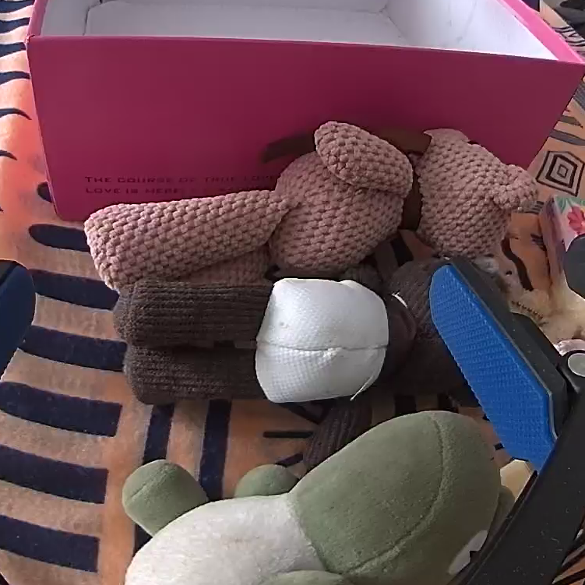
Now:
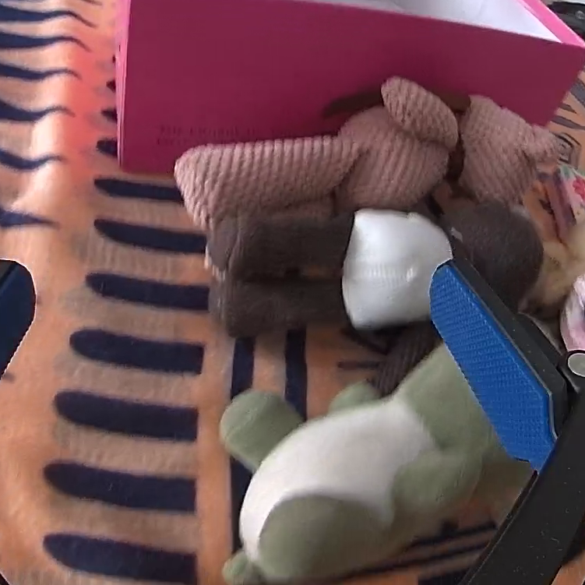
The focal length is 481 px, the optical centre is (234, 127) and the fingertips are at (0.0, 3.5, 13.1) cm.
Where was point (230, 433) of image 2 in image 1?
[127, 503]
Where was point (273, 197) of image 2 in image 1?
[183, 258]
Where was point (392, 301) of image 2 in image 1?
[309, 379]
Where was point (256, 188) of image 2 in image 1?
[164, 249]
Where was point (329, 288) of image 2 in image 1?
[244, 360]
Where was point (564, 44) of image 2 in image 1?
[558, 61]
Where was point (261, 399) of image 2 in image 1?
[159, 474]
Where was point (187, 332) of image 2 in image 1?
[105, 392]
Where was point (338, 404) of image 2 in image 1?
[242, 487]
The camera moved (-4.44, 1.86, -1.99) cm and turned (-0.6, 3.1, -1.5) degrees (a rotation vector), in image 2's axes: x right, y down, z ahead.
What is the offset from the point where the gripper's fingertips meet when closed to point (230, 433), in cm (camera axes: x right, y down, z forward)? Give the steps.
In image 1: (127, 503)
Lens distortion: too large to triangulate
Depth by eye ≈ 14.3 cm
Right of the camera ≈ -0.1 cm
Down from the camera ≈ 10.6 cm
From the fingertips = (right, down, depth) − fingertips = (-0.1, 10.6, 14.3) − (0.0, 3.5, 13.1) = (-0.1, 7.1, 1.2) cm
Would closing now pinch that exact spot? no
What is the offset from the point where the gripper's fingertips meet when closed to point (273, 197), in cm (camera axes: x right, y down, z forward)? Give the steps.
In image 1: (183, 258)
Lens distortion: small
With the camera's turn undone = (183, 258) rotated by (0.6, -3.1, 1.5) degrees = (153, 252)
Shift in x = 153 − 273 = -120 px
Pixels from centre = 153 − 234 = -81 px
Depth = (focal length × move right − pixels from centre × move ahead) / shift = (481 × (-4.44) − (-81) × (-1.99)) / (-120) = (-2135.64 − 161.19) / (-120) = -2296.83 / (-120) = 19.1 cm
Right of the camera = (x − centre x) × depth / focal length = (273 − 234) × 19.1 / 481 = 1.5 cm
Down from the camera = (y − centre y) × depth / focal length = (197 − 127) × 19.1 / 481 = 2.8 cm
From the fingertips = (right, down, depth) − fingertips = (1.5, 2.8, 19.1) − (0.0, 3.5, 13.1) = (1.5, -0.7, 6.0) cm
Would closing now pinch that exact spot? no
